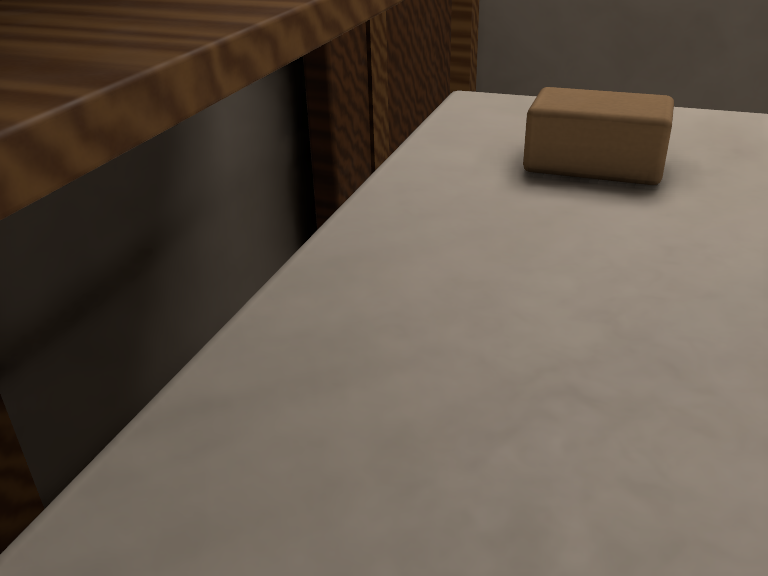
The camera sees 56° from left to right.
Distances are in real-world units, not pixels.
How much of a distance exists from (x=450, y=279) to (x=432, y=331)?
0.247 ft

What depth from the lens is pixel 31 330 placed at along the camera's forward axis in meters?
0.967

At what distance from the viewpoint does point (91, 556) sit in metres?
0.361

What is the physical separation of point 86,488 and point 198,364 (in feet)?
0.385

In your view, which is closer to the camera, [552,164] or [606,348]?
[606,348]

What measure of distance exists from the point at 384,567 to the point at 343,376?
5.98 inches

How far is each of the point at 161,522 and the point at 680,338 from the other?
357mm

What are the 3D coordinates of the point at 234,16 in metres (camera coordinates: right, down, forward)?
(-0.115, -0.209, 0.559)

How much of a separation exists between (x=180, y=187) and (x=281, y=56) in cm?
71.1

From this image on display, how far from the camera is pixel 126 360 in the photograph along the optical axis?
1167 millimetres

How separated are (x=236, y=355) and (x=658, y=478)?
279mm

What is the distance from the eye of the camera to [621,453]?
412 millimetres

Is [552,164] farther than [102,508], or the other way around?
[552,164]

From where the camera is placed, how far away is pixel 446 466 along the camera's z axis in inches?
16.01

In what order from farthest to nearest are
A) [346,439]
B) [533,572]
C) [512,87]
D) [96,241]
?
[512,87] > [96,241] > [346,439] > [533,572]

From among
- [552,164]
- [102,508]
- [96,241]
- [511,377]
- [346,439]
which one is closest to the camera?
[102,508]

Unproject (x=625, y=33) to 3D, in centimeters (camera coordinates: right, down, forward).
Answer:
(90.9, -95.8, 273.2)

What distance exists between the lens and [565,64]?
9.392 feet

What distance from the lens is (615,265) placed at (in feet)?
1.953

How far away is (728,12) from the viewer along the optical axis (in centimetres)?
258.2

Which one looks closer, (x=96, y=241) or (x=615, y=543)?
(x=615, y=543)

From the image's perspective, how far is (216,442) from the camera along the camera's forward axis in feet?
1.405

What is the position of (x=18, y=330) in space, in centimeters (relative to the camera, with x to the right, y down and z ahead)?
(-47.6, 5.5, 94.6)
